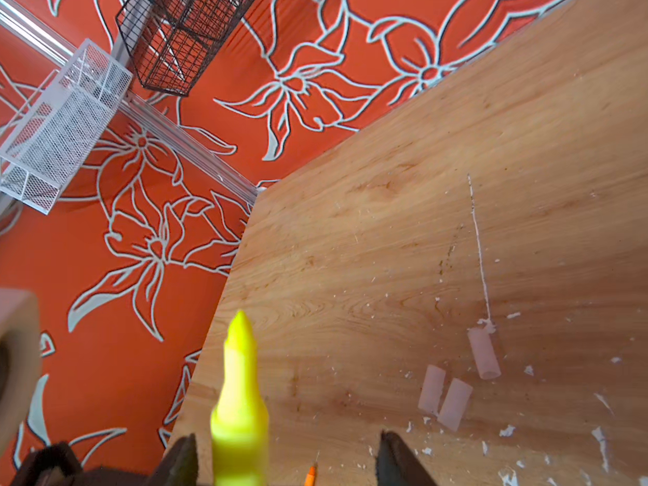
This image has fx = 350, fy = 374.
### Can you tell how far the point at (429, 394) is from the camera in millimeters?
Around 307 millimeters.

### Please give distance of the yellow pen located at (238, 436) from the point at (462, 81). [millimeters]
Around 529 millimeters.

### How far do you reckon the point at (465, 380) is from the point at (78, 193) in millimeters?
Around 711 millimeters.

